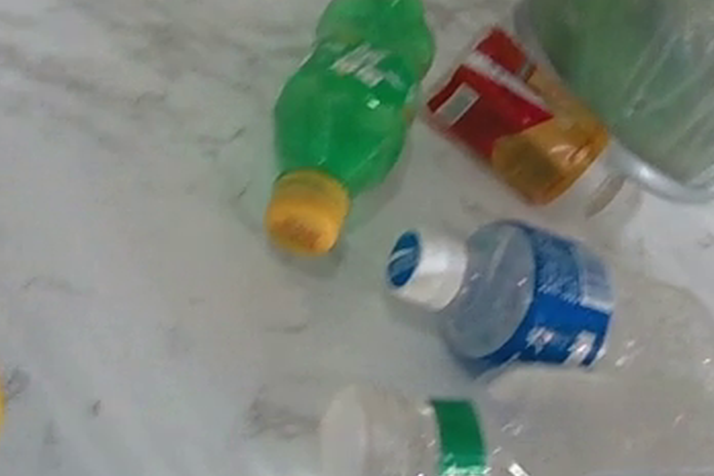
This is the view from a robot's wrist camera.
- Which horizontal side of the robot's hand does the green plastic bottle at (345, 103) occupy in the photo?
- Left.
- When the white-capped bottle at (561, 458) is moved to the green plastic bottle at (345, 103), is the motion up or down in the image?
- Up.
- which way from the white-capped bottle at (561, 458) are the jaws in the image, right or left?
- Left.
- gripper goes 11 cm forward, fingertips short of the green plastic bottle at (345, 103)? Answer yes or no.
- Yes.
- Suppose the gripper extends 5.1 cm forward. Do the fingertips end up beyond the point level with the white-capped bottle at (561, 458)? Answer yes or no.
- No.
